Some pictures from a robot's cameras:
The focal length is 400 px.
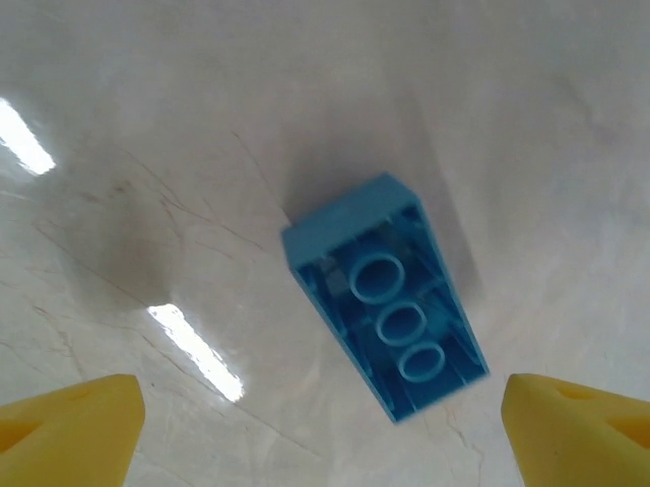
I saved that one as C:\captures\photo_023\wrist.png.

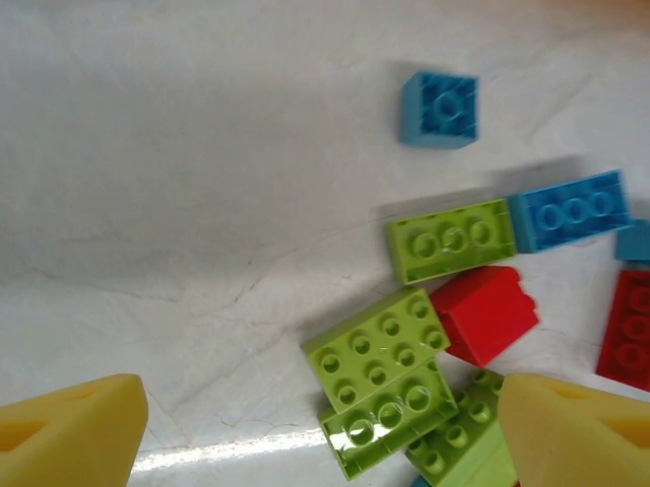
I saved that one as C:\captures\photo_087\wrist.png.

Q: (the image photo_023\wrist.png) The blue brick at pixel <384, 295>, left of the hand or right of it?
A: Right for the blue brick at pixel <384, 295>.
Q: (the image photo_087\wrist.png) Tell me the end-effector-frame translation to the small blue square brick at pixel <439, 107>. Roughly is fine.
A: The small blue square brick at pixel <439, 107> is 6cm to the right, 5cm up and 14cm forward.
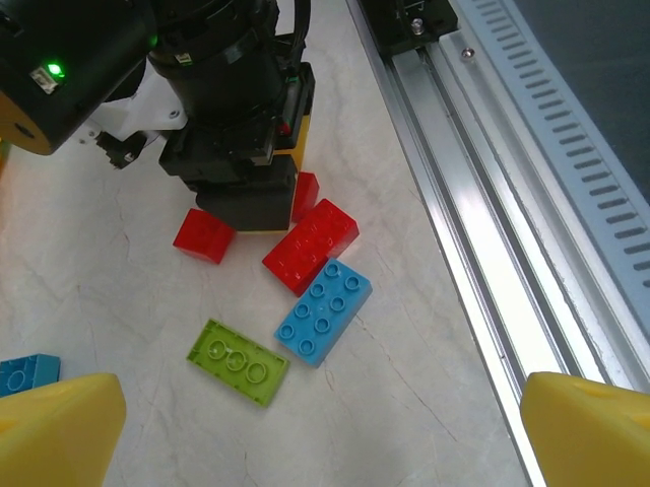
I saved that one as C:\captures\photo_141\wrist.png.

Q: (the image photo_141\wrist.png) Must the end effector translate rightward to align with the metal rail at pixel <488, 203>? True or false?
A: True
